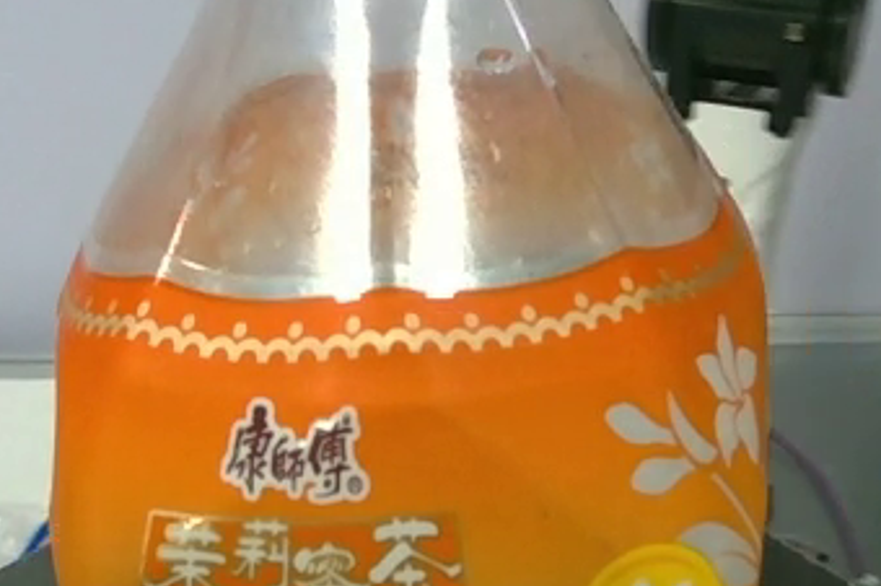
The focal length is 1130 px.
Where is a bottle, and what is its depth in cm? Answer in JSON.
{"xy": [415, 488], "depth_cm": 7.9}
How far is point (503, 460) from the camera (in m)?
0.080
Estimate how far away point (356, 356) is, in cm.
8.0
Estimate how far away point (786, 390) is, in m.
0.856
